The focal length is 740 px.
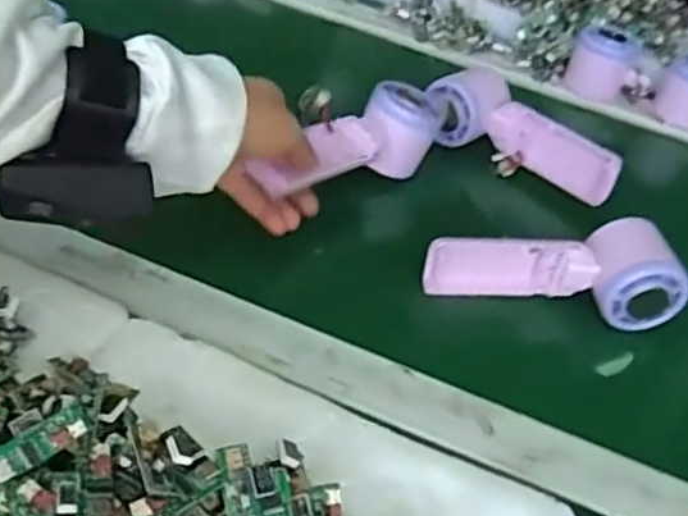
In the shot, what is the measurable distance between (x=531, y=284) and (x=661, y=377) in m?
0.432

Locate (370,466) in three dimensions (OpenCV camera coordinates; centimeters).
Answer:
(1.3, 10.5, 36.7)

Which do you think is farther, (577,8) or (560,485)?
(577,8)

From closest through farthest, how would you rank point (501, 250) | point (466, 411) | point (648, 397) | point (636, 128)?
point (466, 411) → point (501, 250) → point (636, 128) → point (648, 397)

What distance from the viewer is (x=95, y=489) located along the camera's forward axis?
0.294 metres

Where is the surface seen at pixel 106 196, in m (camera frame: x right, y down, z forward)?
(-0.115, -0.030, 0.363)

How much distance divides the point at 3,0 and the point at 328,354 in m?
0.239

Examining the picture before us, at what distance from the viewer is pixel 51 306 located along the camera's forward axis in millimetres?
415

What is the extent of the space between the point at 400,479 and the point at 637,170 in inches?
19.09

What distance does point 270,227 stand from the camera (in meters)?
0.480

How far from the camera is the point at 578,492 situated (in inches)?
15.18

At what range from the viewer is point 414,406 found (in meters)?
0.414

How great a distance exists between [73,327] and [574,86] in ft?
1.700

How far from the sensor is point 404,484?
1.195 feet

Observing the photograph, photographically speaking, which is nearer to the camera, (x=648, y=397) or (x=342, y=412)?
(x=342, y=412)

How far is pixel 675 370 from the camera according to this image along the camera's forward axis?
82.3cm

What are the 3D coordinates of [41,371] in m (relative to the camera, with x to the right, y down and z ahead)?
(-0.148, 0.056, 0.365)

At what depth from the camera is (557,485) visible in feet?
1.264

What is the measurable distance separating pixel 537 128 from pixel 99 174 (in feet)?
1.150

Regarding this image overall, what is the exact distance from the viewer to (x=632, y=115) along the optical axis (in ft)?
2.249

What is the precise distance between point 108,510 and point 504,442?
0.686ft

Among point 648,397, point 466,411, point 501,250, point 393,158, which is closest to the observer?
point 466,411

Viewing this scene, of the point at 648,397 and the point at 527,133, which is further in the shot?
the point at 648,397
